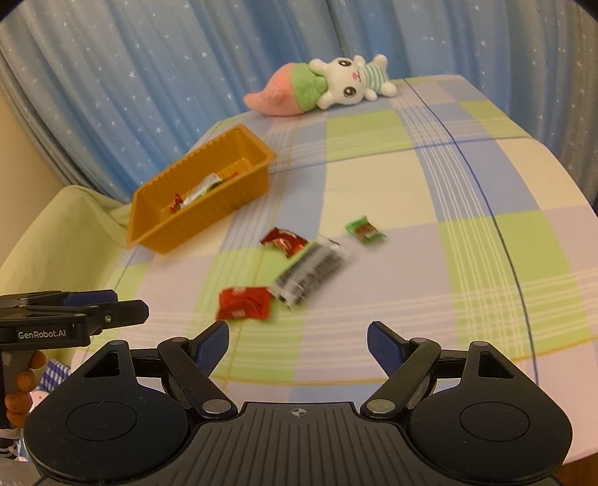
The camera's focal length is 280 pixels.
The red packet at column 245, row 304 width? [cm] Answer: About 3.4 centimeters.
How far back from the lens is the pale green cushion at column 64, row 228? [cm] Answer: 95.9 centimeters.
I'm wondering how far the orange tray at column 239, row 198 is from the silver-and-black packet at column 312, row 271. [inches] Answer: 8.2 inches or so.
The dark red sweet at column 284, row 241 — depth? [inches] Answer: Close to 13.3 inches.
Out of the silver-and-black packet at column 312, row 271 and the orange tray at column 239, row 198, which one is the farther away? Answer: My answer is the orange tray.
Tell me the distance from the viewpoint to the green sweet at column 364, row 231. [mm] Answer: Roughly 307 millimeters from the viewpoint.
